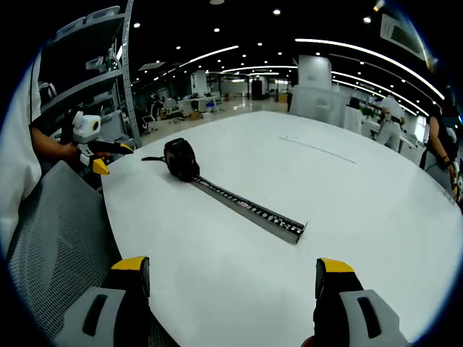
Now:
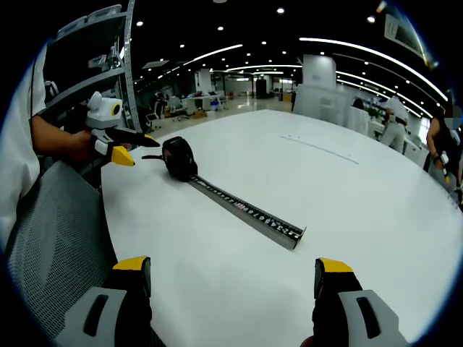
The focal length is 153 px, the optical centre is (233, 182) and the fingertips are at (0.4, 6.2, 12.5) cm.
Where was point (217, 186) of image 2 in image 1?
[219, 186]
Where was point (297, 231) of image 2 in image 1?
[299, 226]
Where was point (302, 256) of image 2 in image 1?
[303, 251]
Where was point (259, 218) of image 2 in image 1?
[262, 215]
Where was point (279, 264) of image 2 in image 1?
[282, 258]
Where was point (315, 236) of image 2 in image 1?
[316, 231]
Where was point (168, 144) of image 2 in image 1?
[171, 145]
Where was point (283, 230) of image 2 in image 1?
[286, 226]
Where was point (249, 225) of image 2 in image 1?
[253, 222]
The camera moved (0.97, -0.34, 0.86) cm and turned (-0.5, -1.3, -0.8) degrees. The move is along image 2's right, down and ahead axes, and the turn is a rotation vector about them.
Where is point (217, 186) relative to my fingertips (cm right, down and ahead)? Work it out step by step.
In image 1: (219, 186)
Lens distortion: small
Corrected for the turn = (219, 186) rotated by (0.5, 1.3, 0.8) degrees = (222, 184)
Shift in x = 222 − 217 = 5 px, too small to triangulate
Depth ≈ 28.4 cm
Right of the camera ≈ -3.1 cm
Down from the camera ≈ 0.6 cm
Offset = (right, down, depth) − fingertips = (-3.1, 0.6, 28.4) − (0.4, 6.2, 12.5) = (-3.5, -5.6, 15.9) cm
Would the fingertips close on that exact spot? no
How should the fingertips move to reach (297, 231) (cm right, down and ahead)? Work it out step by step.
In image 1: (299, 226)
Lens distortion: small
Corrected for the turn = (299, 226) rotated by (0.5, 1.3, 0.8) degrees = (302, 226)
Shift in x = 302 − 297 = 5 px, too small to triangulate
Depth ≈ 18.0 cm
Right of the camera ≈ 8.3 cm
Down from the camera ≈ 6.2 cm
Offset = (right, down, depth) − fingertips = (8.3, 6.2, 18.0) − (0.4, 6.2, 12.5) = (7.9, 0.0, 5.5) cm
Would the fingertips close on that exact spot? no
